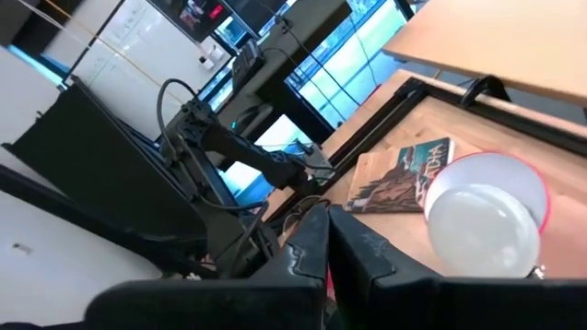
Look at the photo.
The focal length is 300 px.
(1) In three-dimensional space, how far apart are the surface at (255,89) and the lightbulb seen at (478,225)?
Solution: about 0.79 metres
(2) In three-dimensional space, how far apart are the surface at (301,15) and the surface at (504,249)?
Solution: about 1.01 metres
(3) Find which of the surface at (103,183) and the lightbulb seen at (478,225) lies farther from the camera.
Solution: the surface at (103,183)
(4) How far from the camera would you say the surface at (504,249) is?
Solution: about 0.26 metres
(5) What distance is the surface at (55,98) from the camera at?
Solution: about 2.68 metres
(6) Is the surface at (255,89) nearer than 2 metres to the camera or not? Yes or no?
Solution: yes
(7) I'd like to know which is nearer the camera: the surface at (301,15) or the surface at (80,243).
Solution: the surface at (301,15)
